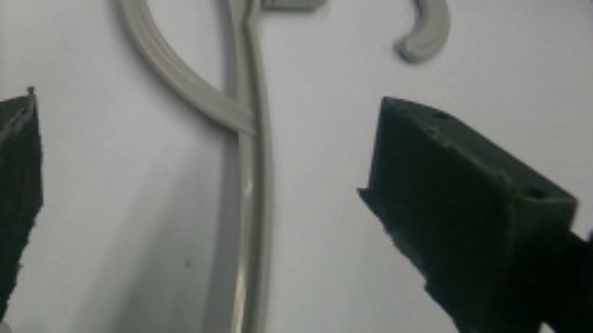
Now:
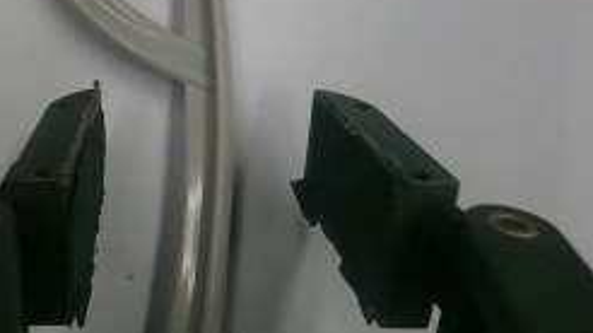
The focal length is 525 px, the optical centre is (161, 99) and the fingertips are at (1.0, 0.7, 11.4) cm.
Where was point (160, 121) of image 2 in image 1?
[218, 161]
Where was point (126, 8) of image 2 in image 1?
[195, 77]
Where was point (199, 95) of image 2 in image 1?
[249, 141]
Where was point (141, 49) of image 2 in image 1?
[205, 103]
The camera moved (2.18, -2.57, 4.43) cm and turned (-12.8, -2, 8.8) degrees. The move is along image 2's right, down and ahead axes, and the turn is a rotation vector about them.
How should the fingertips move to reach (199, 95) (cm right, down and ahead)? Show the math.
Match in image 1: (249, 141)
Lens distortion: small
With the camera's turn undone = (249, 141) rotated by (12.8, 2, -8.8) degrees = (265, 8)
Parallax in y = 8 - 95 = -87 px
Pixels from centre = 8 - 99 = -91 px
Depth = (focal length * move down - pixels from centre * move ahead) / parallax = (525 * (-2.57) - (-91) * 4.43) / (-87) = (-1349.25 - (-403.13)) / (-87) = -946.12 / (-87) = 10.9 cm
Right of the camera = (x - centre x) * depth / focal length = (199 - 161) * 10.9 / 525 = 0.8 cm
Down from the camera = (y - centre y) * depth / focal length = (95 - 99) * 10.9 / 525 = -0.1 cm
From the fingertips = (right, down, depth) - fingertips = (0.8, -0.1, 10.9) - (1.0, 0.7, 11.4) = (-0.2, -0.8, -0.5) cm
Would closing now pinch that exact spot? yes
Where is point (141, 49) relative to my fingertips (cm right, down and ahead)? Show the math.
Match in image 1: (205, 103)
Lens distortion: small
With the camera's turn undone = (205, 103) rotated by (12.8, 2, -8.8) degrees = (216, -24)
Parallax in x = 216 - 141 = 75 px
Pixels from centre = 216 - 161 = 55 px
Depth = (focal length * move right - pixels from centre * move ahead) / parallax = (525 * 2.18 - 55 * 4.43) / 75 = (1144.5 - 243.65) / 75 = 900.85 / 75 = 12.0 cm
Right of the camera = (x - centre x) * depth / focal length = (141 - 161) * 12.0 / 525 = -0.5 cm
Down from the camera = (y - centre y) * depth / focal length = (49 - 99) * 12.0 / 525 = -1.1 cm
From the fingertips = (right, down, depth) - fingertips = (-0.5, -1.1, 12.0) - (1.0, 0.7, 11.4) = (-1.5, -1.8, 0.6) cm
Would closing now pinch that exact spot? maybe
